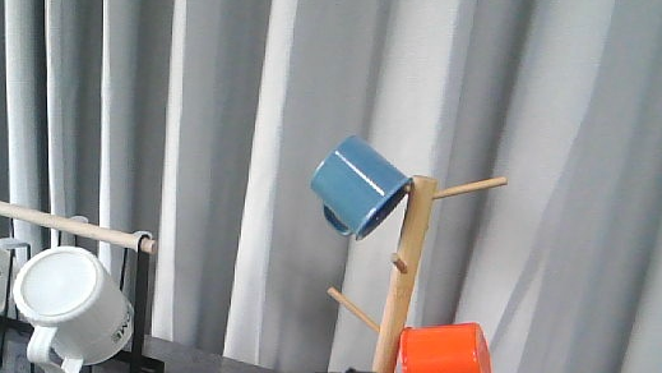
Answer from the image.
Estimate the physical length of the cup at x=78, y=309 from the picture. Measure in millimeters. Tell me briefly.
115 millimeters or so.
